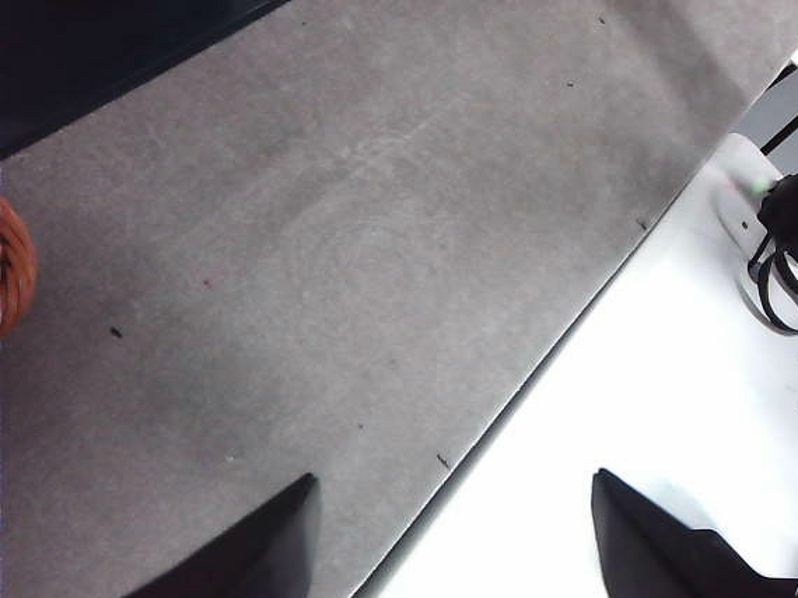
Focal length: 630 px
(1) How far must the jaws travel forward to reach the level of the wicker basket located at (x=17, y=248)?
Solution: Around 10.1 centimetres forward.
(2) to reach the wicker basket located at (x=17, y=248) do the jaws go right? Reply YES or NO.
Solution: NO.
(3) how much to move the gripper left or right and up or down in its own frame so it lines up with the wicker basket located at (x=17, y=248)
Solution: The gripper should go 14.6 centimetres left and 2.5 centimetres up.
